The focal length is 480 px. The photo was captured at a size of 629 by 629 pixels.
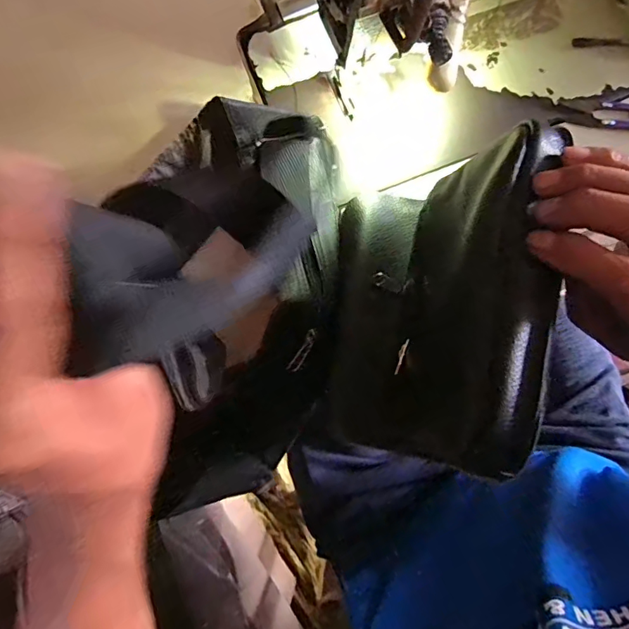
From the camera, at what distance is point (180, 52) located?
1.329 feet

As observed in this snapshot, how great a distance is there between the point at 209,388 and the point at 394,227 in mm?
182

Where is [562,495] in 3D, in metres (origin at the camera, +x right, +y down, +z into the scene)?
(0.195, 0.138, 0.380)

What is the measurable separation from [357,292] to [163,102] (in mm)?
234

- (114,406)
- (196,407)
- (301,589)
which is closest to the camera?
(114,406)

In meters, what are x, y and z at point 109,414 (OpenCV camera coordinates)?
(-0.072, 0.034, 0.182)

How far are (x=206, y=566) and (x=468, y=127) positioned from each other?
69.6 centimetres

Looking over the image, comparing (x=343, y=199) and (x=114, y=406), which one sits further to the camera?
(x=343, y=199)

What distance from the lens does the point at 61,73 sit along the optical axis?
397 mm

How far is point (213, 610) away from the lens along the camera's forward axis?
0.75 metres

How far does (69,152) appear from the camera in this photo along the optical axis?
37.6 cm

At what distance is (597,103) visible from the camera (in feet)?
1.21

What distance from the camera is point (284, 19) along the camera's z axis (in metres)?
0.39

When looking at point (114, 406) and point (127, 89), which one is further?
point (127, 89)

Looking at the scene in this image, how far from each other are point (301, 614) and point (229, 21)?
96.4 centimetres

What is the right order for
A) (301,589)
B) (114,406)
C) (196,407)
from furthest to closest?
1. (301,589)
2. (196,407)
3. (114,406)

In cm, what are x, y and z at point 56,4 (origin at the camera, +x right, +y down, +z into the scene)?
(-22.9, -27.8, 41.0)

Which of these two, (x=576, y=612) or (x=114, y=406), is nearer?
(x=114, y=406)

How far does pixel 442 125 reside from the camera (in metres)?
0.38

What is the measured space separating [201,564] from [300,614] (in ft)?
0.98

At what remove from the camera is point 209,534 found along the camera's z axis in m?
0.76

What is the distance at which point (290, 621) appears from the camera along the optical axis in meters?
0.84

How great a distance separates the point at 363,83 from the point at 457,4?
121 mm
